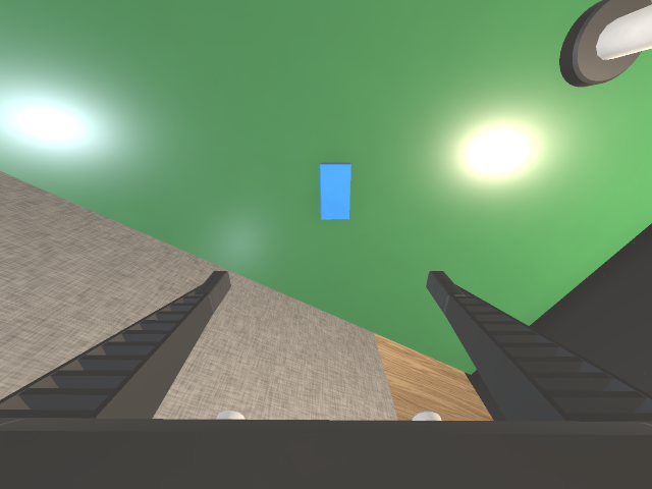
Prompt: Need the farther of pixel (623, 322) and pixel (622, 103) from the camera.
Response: pixel (623, 322)

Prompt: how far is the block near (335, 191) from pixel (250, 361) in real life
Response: about 52.4 centimetres

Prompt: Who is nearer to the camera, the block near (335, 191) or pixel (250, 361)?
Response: the block near (335, 191)

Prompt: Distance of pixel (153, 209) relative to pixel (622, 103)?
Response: about 71.1 centimetres

